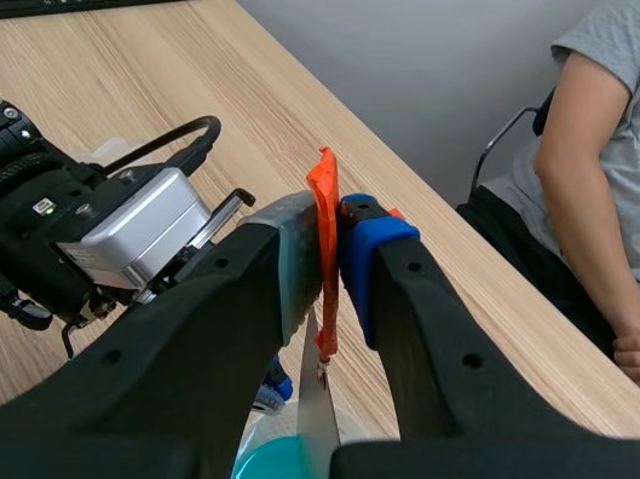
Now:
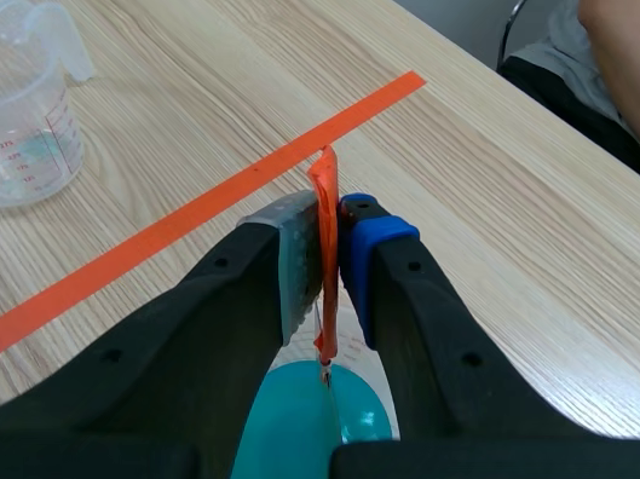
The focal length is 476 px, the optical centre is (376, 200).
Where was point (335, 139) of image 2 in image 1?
hidden
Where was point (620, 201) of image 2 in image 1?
[542, 333]
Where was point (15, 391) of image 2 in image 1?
hidden
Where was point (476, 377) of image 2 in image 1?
on the gripper
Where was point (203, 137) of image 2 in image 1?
hidden
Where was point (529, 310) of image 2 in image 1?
hidden
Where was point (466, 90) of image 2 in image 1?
[435, 229]
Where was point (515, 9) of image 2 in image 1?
[490, 144]
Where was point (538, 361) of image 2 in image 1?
hidden
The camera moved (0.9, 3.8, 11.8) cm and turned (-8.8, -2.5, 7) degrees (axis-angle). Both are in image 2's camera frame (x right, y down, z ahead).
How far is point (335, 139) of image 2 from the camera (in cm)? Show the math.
In image 1: hidden, so can't triangulate
Estimated depth ≈ 37.0 cm
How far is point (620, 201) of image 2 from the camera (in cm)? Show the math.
In image 1: (542, 333)
Lens distortion: small
Without the rotation = (542, 333) rotated by (8.8, 2.5, -7) degrees = (571, 237)
Parallax in x = 571 − 620 = -49 px
Pixels from centre = 571 − 376 = 195 px
Depth = (focal length × move right − pixels from centre × move ahead) / parallax = (476 × 0.9 − 195 × 11.8) / (-49) = (428.4 − 2301) / (-49) = -1872.6 / (-49) = 38.2 cm
